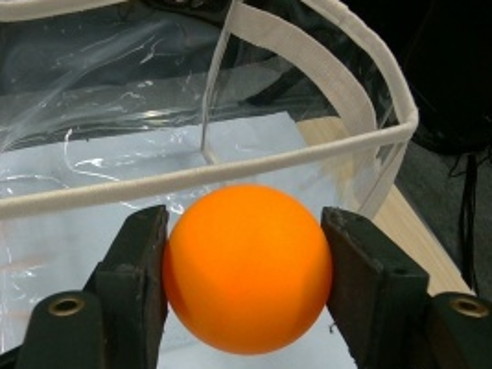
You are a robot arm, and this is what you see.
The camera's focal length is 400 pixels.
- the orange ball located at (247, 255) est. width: 3.9 centimetres.
